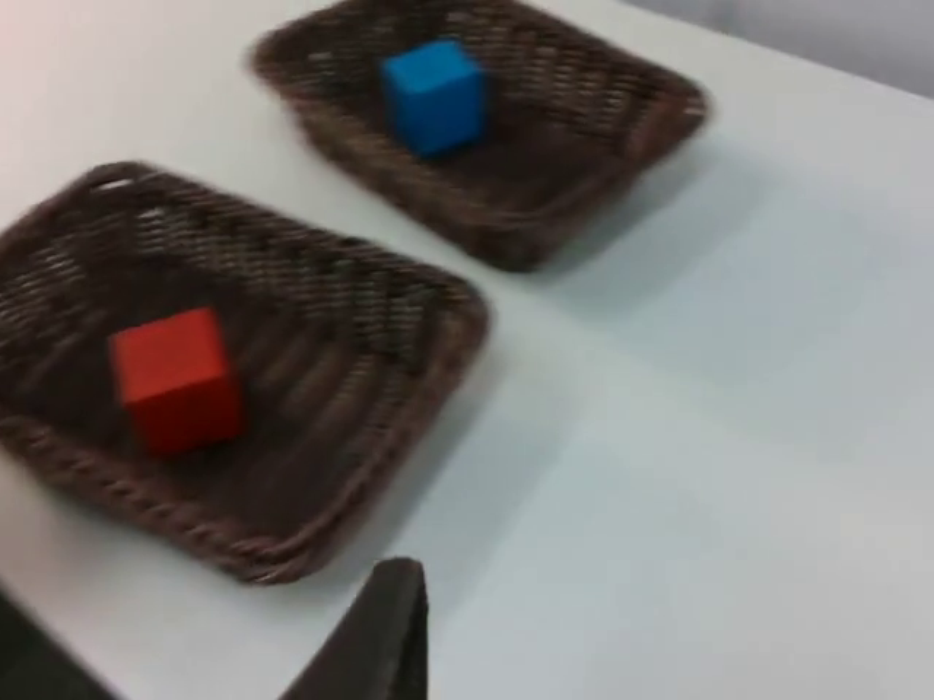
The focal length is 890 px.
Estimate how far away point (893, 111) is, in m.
0.675
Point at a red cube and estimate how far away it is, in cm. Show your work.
Location: (180, 393)
Endpoints: (158, 321), (195, 446)
Size in the image = √((195 − 158)² + (446 − 321)²) = 130 px
Real size ≈ 6.7 cm
Depth = focal length × real size / size in the image = 890 × 6.7 / 130 = 45.9 cm
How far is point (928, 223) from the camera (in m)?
0.589
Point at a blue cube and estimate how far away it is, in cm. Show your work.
Location: (432, 83)
Endpoints: (420, 47), (452, 145)
Size in the image = √((452 − 420)² + (145 − 47)²) = 103 px
Real size ≈ 6.9 cm
Depth = focal length × real size / size in the image = 890 × 6.9 / 103 = 59.6 cm
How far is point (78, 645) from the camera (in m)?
0.414
